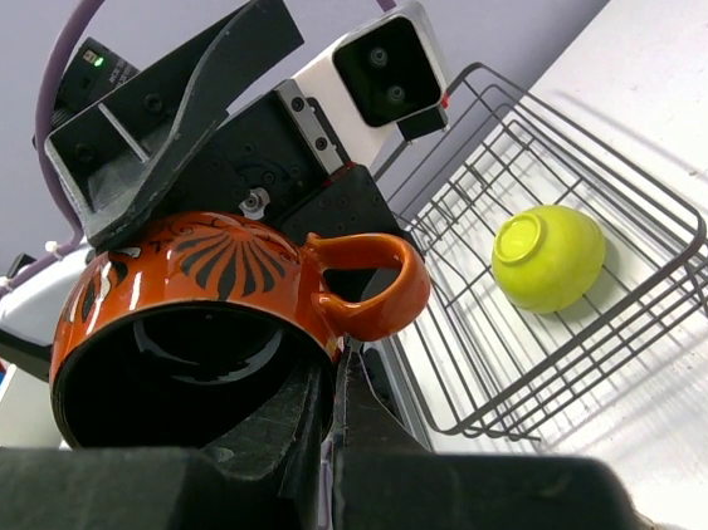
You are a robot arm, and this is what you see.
<question>How far off is the lime-green bowl from whoever took this picture? Measure in inches.</question>
<answer>17.6 in</answer>
<question>Verify: width of the lime-green bowl > 8 in?</question>
<answer>no</answer>
